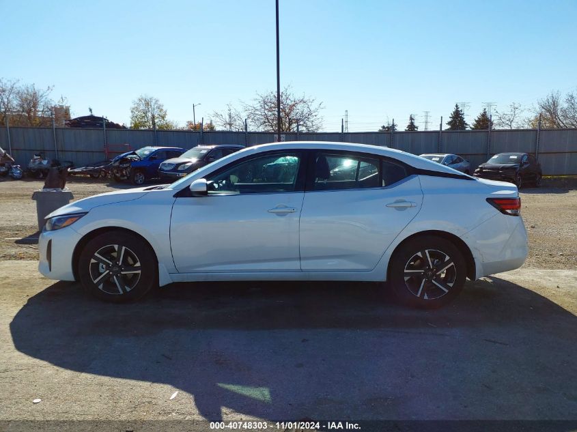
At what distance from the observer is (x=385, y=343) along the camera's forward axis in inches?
151

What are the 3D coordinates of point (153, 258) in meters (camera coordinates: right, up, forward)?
(-1.33, -0.43, 4.55)

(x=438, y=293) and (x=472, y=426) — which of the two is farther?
(x=438, y=293)

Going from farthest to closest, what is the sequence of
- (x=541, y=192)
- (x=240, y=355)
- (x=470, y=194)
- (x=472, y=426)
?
(x=541, y=192) → (x=470, y=194) → (x=240, y=355) → (x=472, y=426)

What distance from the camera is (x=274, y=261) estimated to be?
14.8 feet

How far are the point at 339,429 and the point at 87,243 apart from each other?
10.3 ft

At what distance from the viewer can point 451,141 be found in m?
24.7

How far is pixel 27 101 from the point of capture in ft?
174

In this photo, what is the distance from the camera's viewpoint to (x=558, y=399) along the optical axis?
302cm

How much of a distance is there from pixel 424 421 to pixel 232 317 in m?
2.14

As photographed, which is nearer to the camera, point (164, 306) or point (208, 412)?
point (208, 412)

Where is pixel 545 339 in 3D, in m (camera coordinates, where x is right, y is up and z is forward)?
(2.23, -1.07, 3.97)

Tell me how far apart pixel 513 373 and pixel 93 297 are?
403 cm

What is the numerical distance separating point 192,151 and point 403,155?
15104 millimetres

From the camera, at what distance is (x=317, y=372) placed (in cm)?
336

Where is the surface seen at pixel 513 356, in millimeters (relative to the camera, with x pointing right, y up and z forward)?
(1787, -1115, 3639)

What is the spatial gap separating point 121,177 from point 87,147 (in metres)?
6.33

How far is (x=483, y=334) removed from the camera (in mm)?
4039

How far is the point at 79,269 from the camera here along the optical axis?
4562mm

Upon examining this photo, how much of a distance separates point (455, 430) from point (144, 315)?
116 inches

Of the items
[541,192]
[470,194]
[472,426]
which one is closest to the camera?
[472,426]

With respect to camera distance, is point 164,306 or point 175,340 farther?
point 164,306

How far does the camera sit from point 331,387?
3139 mm
